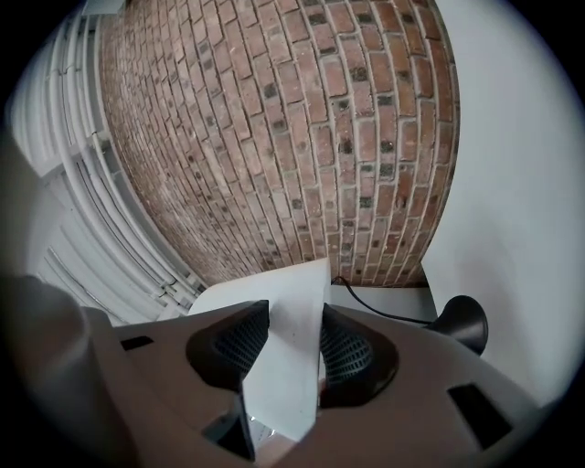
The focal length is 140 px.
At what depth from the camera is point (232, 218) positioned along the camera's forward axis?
61.3 cm

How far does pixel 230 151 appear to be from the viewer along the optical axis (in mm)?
409

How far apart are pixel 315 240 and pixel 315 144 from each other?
1.168 feet

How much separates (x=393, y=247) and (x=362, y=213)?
20.7cm

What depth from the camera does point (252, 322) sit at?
8.1 cm

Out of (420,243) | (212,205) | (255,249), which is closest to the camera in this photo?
(420,243)

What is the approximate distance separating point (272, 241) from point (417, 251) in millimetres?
631

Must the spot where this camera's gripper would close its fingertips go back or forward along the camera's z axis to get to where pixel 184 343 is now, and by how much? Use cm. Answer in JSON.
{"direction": "back", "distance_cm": 7.1}

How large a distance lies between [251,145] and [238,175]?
0.13 m

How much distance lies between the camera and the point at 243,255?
78.5 centimetres

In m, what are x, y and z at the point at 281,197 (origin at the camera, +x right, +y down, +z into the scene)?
(-0.040, -0.127, 0.479)

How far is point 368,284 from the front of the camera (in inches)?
25.78

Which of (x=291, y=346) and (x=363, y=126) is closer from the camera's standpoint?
(x=291, y=346)

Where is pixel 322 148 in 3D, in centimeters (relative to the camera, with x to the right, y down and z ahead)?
(8.0, -23.7, 34.4)

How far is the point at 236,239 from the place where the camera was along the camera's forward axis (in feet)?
2.33

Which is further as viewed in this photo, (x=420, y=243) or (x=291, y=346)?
(x=420, y=243)

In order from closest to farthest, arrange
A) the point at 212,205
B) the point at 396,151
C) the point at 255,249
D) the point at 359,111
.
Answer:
the point at 359,111 < the point at 396,151 < the point at 212,205 < the point at 255,249

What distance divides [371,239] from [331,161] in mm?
319

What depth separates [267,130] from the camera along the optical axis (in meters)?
0.34

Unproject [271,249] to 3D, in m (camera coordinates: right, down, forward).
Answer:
(-0.106, 0.077, 0.673)

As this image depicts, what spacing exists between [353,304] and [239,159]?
2.343 feet

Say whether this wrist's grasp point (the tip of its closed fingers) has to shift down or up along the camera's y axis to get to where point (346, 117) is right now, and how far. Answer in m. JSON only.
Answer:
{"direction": "up", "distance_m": 0.347}

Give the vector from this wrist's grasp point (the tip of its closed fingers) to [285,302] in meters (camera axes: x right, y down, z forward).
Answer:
(0.000, 0.005, 0.003)

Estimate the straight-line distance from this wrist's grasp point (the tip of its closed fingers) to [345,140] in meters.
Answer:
0.39

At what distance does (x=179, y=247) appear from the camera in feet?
3.37

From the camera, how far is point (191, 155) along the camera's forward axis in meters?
0.45

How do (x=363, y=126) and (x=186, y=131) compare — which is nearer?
(x=363, y=126)
